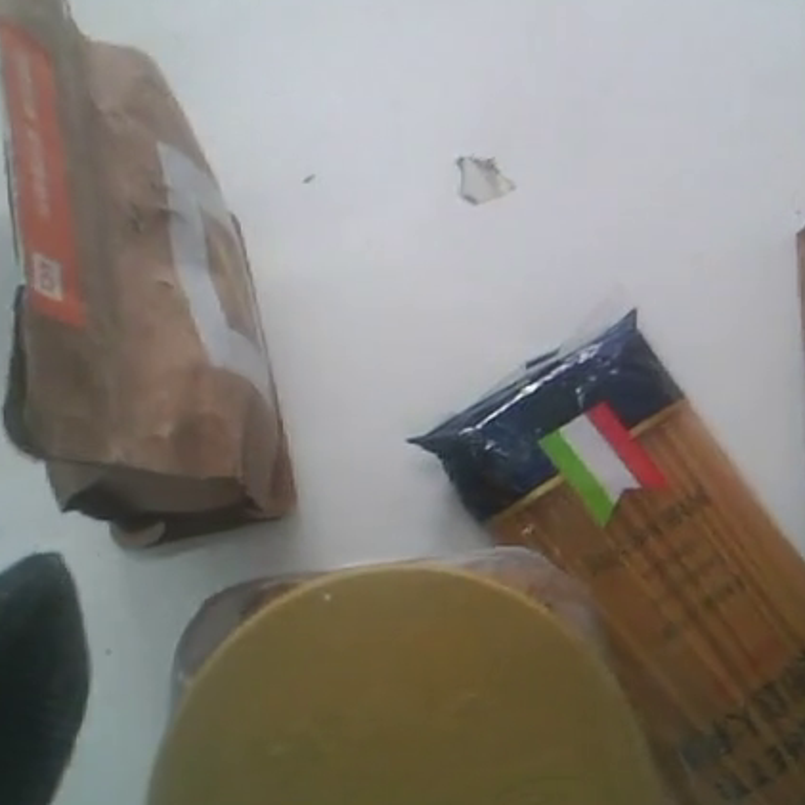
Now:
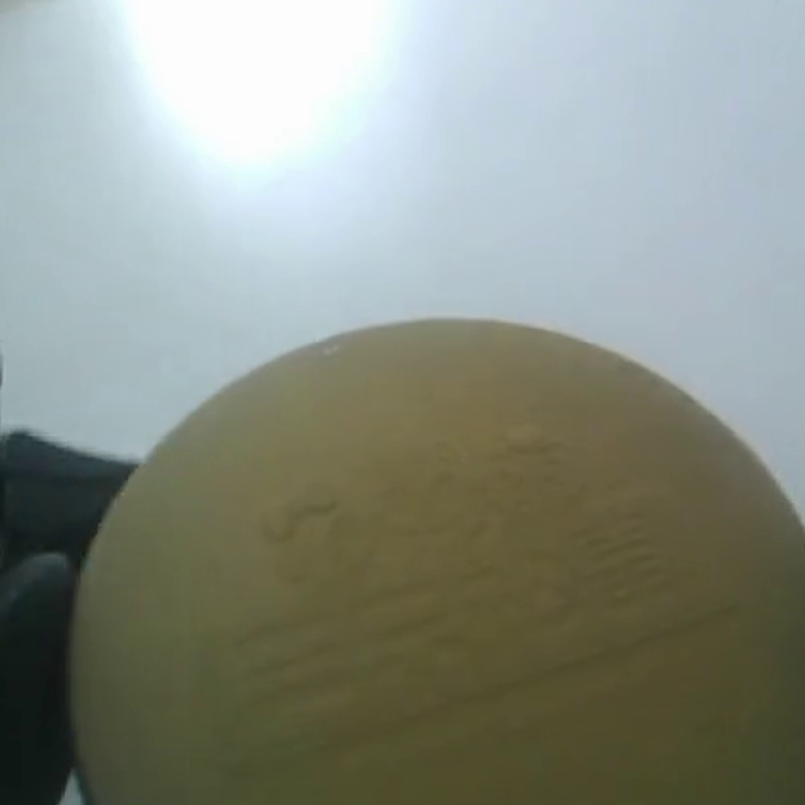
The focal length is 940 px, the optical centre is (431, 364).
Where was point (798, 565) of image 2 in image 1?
on the gripper
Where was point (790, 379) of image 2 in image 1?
out of view
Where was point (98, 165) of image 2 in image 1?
out of view
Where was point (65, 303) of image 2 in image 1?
out of view
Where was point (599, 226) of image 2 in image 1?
out of view
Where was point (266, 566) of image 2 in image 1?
moved
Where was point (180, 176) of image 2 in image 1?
out of view
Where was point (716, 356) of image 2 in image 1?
out of view
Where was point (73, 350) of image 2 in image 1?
out of view
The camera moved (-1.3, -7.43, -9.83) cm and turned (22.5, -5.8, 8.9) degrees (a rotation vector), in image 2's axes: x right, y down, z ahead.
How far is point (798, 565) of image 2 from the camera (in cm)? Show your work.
In image 1: it moves with the camera, so can't triangulate
Depth: about 9.9 cm
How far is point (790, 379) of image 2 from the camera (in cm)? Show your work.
In image 1: out of view, so can't triangulate
Depth: about 54.8 cm
